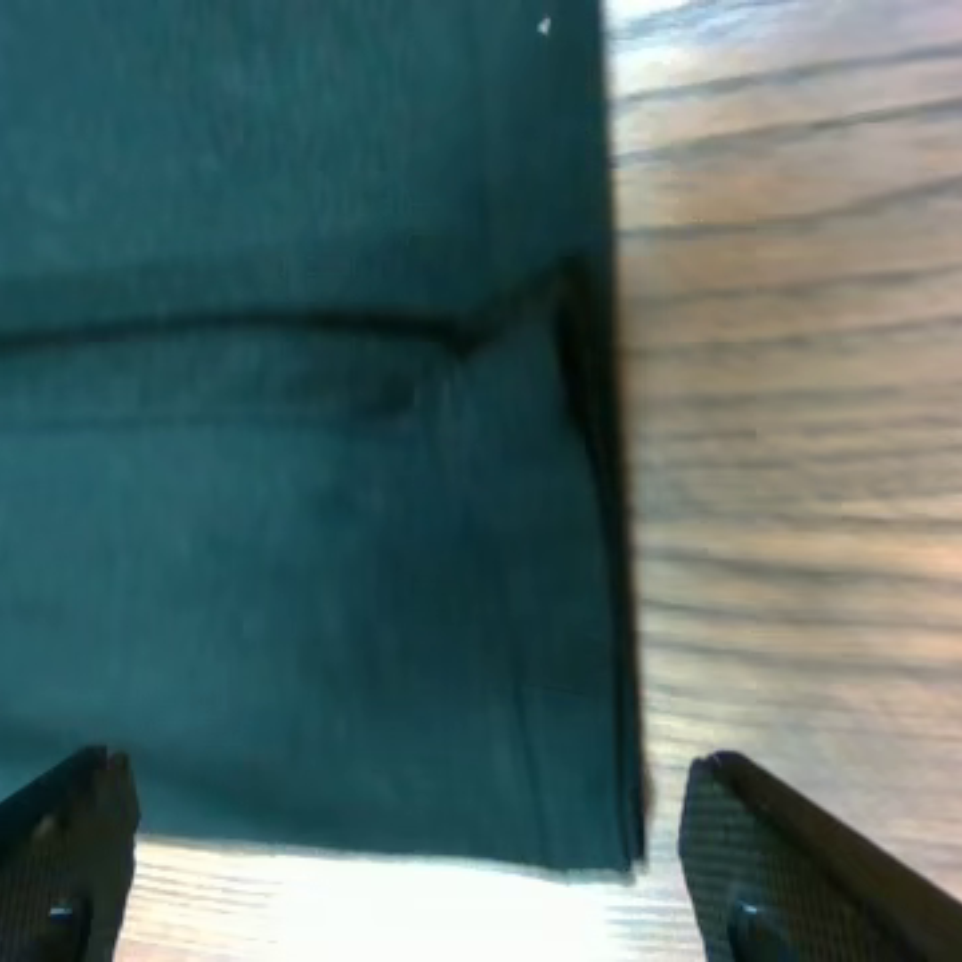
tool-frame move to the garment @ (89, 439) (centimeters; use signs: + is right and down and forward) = [-6.1, -0.9, 8.2]
